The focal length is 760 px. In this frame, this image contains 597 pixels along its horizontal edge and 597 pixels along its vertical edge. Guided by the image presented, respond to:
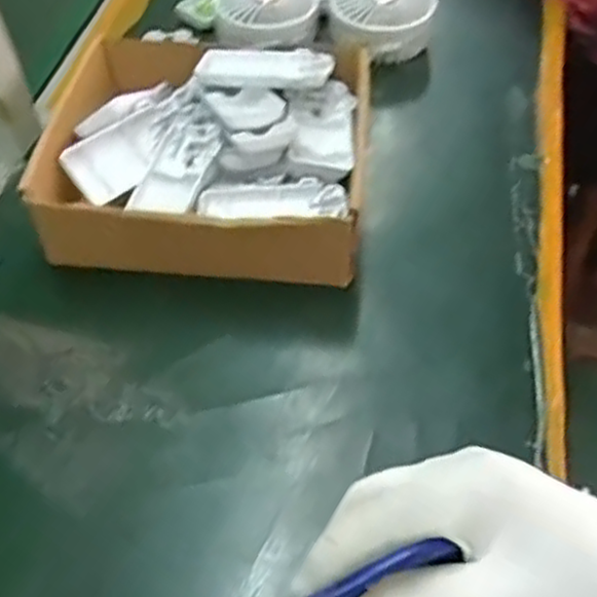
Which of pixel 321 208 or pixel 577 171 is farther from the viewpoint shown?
pixel 577 171

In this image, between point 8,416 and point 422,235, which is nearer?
point 8,416

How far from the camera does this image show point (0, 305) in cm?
48.9

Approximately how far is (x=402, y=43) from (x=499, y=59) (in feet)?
0.277

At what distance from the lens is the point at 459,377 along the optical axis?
462 mm

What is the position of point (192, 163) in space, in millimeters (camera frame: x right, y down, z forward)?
(-73, -93, 519)

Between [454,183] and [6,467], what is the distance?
362 mm

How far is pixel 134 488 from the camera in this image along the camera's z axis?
0.417 m

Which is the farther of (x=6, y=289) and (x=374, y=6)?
(x=374, y=6)

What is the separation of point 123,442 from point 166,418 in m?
0.028

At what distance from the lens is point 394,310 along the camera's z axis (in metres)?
0.498

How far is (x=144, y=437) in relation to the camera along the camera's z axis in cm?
43.3

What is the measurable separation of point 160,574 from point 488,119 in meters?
0.431

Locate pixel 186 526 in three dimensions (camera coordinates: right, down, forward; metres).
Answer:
(-0.060, 0.122, 0.401)

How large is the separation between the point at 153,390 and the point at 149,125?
0.197m

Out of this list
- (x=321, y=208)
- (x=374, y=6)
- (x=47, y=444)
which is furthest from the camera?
(x=374, y=6)

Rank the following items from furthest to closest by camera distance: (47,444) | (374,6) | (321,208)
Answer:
(374,6) > (321,208) > (47,444)

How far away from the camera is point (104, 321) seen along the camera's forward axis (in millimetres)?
483

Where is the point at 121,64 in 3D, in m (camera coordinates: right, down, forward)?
(-0.134, -0.178, 0.567)

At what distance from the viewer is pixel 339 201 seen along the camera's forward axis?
48.9 centimetres

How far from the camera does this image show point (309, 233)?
1.510ft

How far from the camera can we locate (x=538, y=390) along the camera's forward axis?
45.0cm

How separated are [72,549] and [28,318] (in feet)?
0.524
